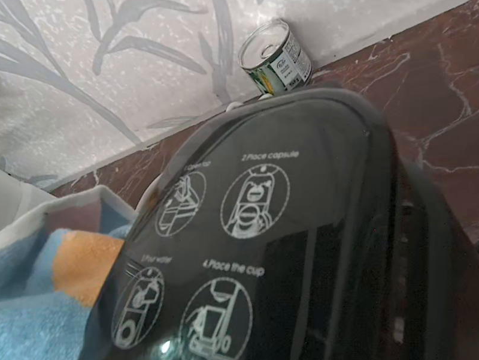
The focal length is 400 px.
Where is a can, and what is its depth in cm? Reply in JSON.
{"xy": [273, 57], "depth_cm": 47.1}
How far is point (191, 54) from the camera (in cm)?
56.7
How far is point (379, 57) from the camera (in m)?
0.456
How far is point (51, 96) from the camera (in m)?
0.661
